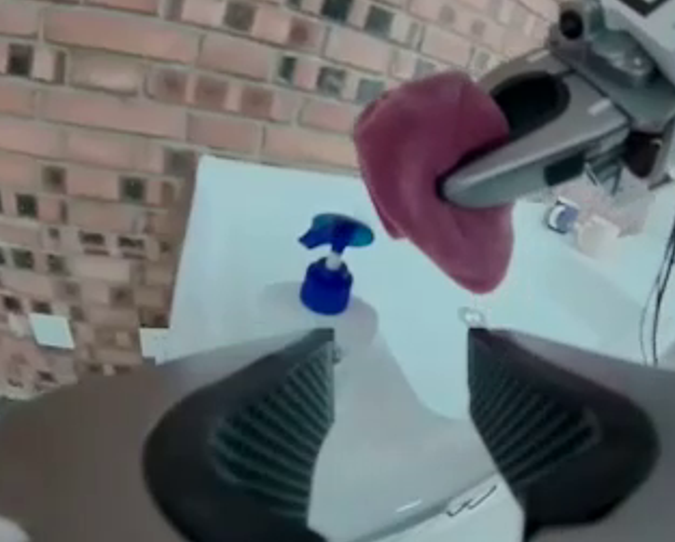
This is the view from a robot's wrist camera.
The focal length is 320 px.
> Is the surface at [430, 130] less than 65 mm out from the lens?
No.
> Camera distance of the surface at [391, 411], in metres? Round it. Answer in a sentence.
The estimated depth of the surface at [391, 411] from the camera is 0.31 m.
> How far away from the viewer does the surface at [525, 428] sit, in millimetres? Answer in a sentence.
The surface at [525, 428] has a depth from the camera of 77 mm.
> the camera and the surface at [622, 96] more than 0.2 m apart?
No.
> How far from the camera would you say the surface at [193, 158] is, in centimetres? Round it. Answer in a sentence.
The distance from the camera to the surface at [193, 158] is 51 cm.
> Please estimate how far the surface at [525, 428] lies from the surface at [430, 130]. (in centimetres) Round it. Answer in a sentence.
The Euclidean distance from the surface at [525, 428] to the surface at [430, 130] measures 12 cm.
